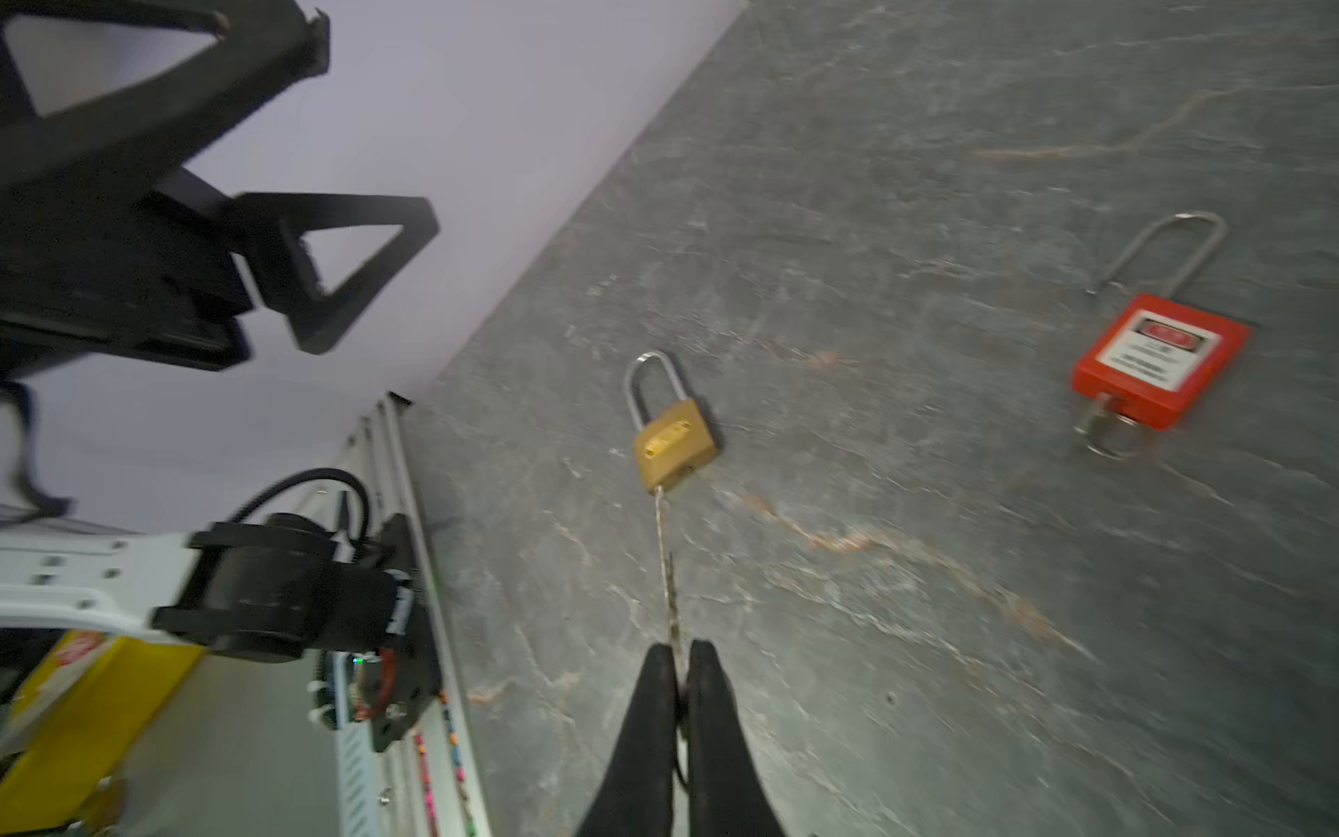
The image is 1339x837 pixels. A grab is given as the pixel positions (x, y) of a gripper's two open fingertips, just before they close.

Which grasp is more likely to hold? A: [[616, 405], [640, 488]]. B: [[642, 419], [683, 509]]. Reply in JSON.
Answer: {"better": "B", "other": "slips"}

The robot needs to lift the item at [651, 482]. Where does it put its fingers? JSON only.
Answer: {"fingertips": [[635, 479], [721, 416]]}

